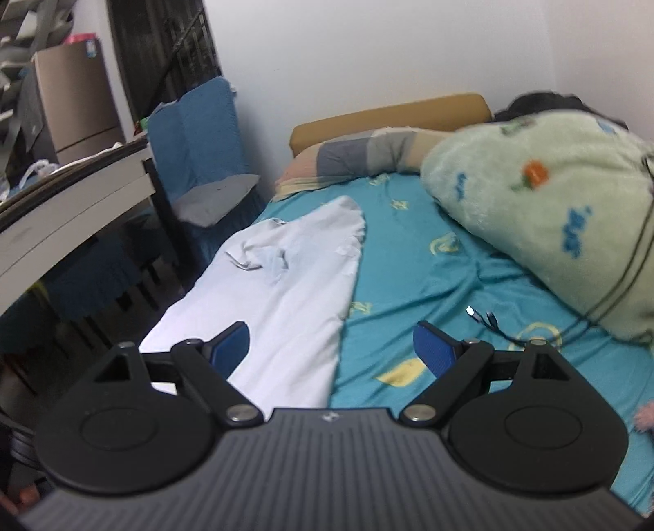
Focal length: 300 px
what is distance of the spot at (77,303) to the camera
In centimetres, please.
87.8

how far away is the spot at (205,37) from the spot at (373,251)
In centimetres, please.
155.1

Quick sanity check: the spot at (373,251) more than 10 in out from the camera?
Yes.

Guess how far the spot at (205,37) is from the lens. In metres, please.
1.247

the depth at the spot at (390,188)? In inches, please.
31.7

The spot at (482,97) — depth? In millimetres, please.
1013

